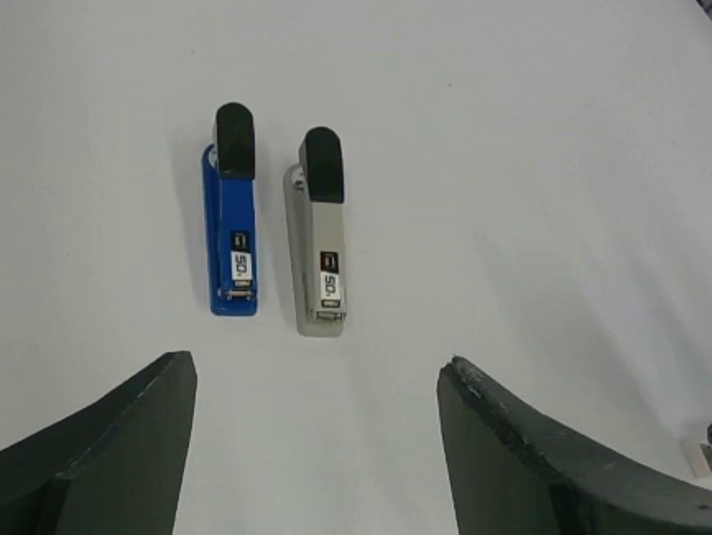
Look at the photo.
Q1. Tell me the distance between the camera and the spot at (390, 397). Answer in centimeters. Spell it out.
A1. Forty-five centimetres

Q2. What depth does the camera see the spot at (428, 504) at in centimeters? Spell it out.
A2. Forty-two centimetres

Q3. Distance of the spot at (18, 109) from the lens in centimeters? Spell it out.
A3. Forty-eight centimetres

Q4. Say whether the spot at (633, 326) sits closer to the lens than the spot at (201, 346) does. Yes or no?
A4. No

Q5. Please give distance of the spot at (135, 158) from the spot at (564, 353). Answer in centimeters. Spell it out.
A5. Thirty-seven centimetres

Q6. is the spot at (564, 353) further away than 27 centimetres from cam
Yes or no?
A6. Yes

